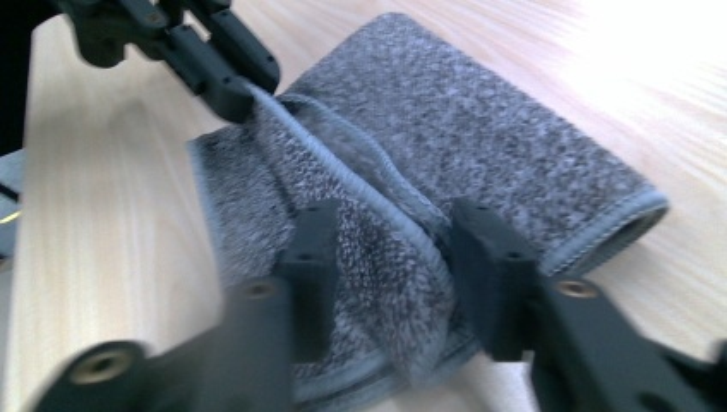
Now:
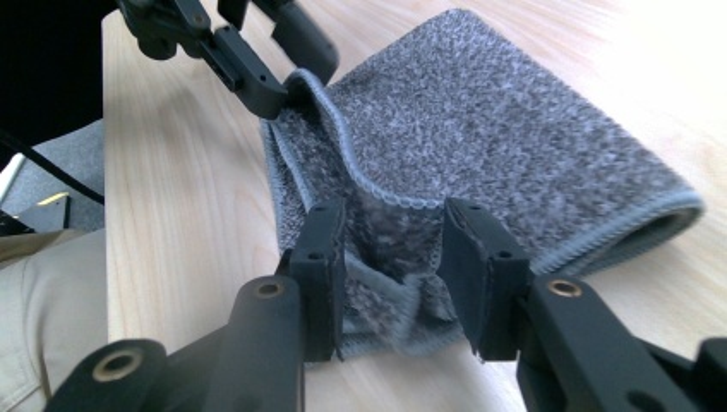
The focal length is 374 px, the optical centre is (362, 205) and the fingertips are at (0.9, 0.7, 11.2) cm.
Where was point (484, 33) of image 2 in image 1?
[420, 37]
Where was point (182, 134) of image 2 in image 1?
[107, 158]
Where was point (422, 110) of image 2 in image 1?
[366, 126]
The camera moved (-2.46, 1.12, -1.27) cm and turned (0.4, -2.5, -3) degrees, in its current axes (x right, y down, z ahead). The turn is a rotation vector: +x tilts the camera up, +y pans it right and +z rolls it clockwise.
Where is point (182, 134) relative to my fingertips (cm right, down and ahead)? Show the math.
Same point in image 1: (107, 158)
Lens distortion: small
Without the rotation = (107, 158) rotated by (-0.4, 2.5, 3) degrees = (133, 149)
Parallax in x = 133 - 182 = -49 px
Pixels from centre = 133 - 362 = -229 px
Depth = (focal length · move right - pixels from centre · move ahead) / parallax = (374 · (-2.46) - (-229) · (-1.27)) / (-49) = (-920.04 - 290.83) / (-49) = -1210.87 / (-49) = 24.7 cm
Right of the camera = (x - centre x) · depth / focal length = (182 - 362) · 24.7 / 374 = -11.9 cm
Down from the camera = (y - centre y) · depth / focal length = (134 - 205) · 24.7 / 374 = -4.7 cm
From the fingertips = (right, down, depth) - fingertips = (-11.9, -4.7, 24.7) - (0.9, 0.7, 11.2) = (-12.8, -5.4, 13.5) cm
Between the fingers? no
